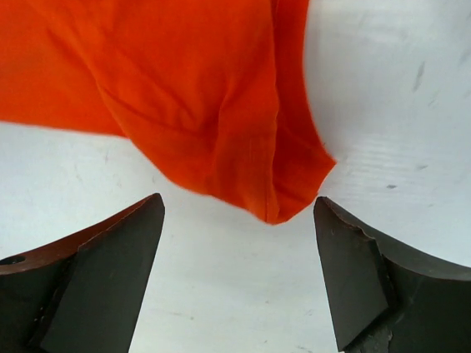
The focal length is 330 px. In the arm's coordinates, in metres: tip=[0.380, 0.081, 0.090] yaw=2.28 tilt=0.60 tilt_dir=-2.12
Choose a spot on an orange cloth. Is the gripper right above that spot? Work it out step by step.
Orange cloth: pixel (174, 57)
Spot straight below the gripper: (256, 173)
Offset right in the picture ~ -0.054 m
Offset up in the picture ~ 0.063 m
Picture right, in the arm's axes = (cos(yaw), sin(yaw)) = (cos(2.28), sin(2.28)) = (-0.651, 0.759)
Picture up, in the arm's axes = (-sin(yaw), cos(yaw)) = (-0.759, -0.651)
Move = offset right * picture right + offset up * picture up = -0.054 * (-0.651, 0.759) + 0.063 * (-0.759, -0.651) = (-0.013, -0.082) m
Goal = tip + move = (0.380, 0.081) + (-0.013, -0.082) = (0.367, -0.001) m
Distance to move = sqrt((-0.013)**2 + (-0.082)**2) = 0.083 m
Lined up (within 0.02 m)? 0.083 >= 0.02, so no
